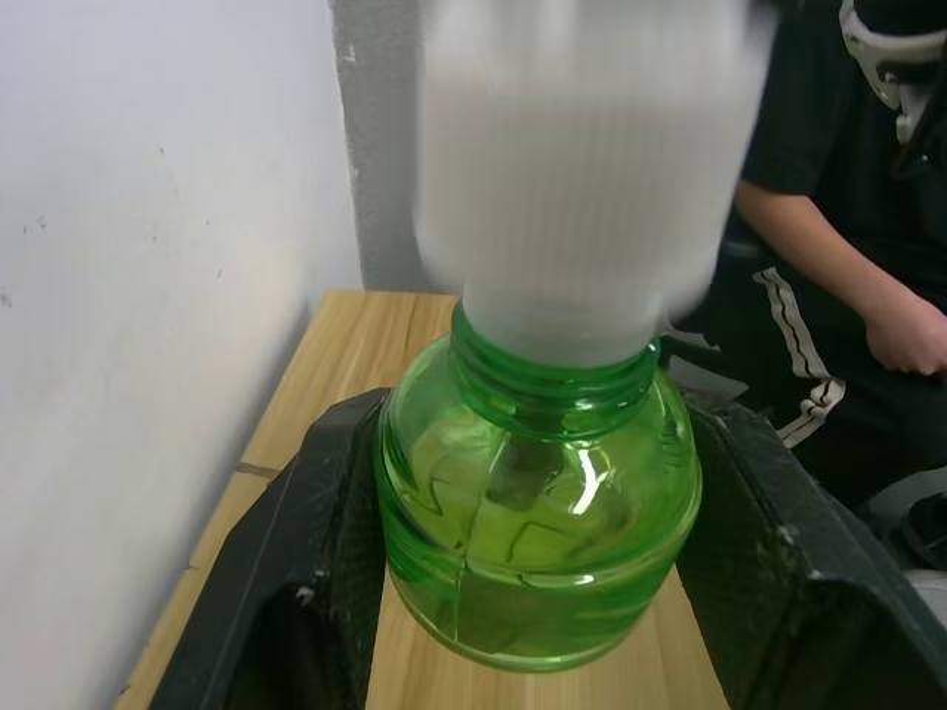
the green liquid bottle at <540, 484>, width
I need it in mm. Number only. 38
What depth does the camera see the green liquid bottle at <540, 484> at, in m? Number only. 0.065
